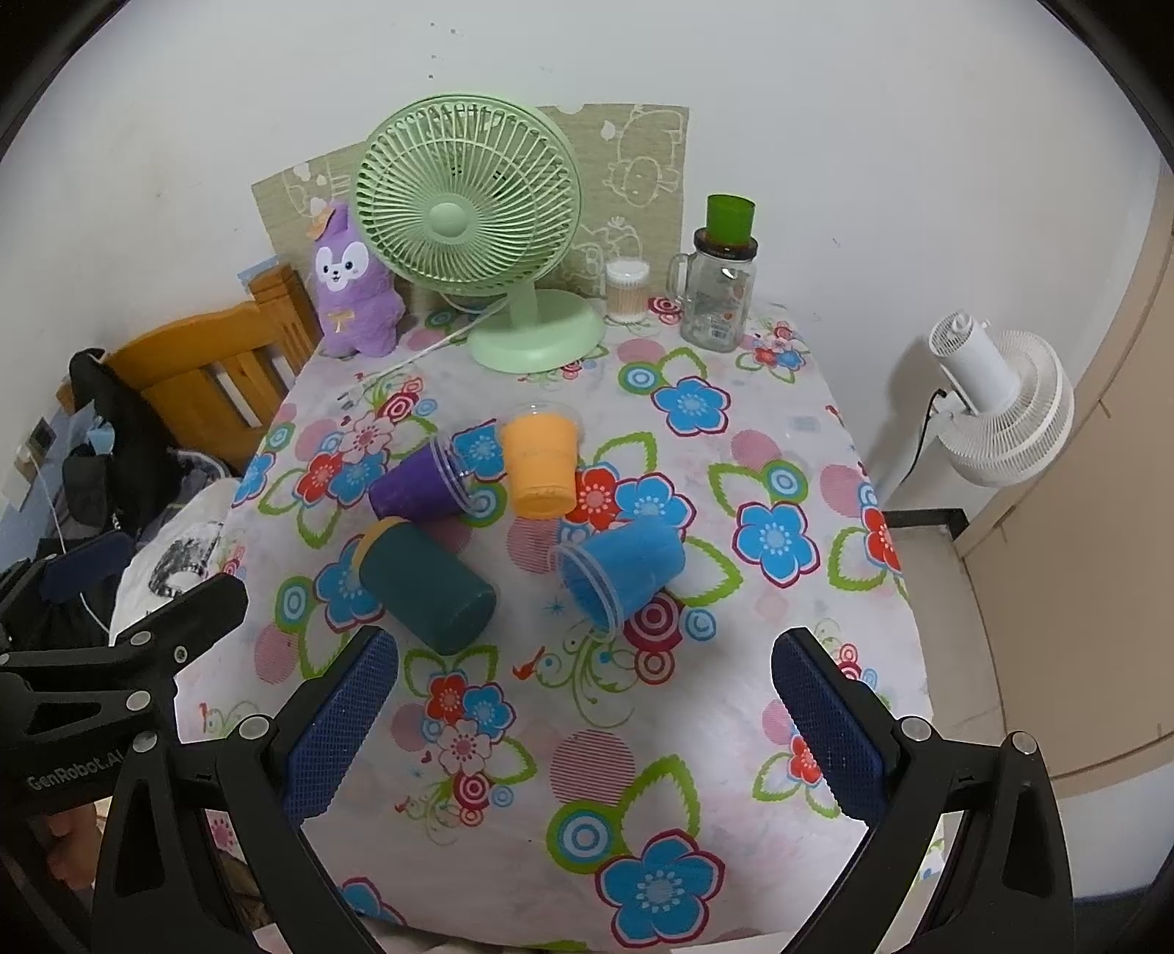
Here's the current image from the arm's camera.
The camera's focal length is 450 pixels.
**length the blue cup at <621, 569> please
(Unit: meters)**
0.092 metres

**When you look at this picture and think about how far things are from the camera, which would you say is nearer, the purple cup at <423, 489> or the blue cup at <621, 569>?**
the blue cup

**Exceeds 0.04 metres in width: the blue cup at <621, 569>?**
yes

**Find the distance between the orange cup at <541, 467> and the camera. (Unit: meters)**
0.356 metres

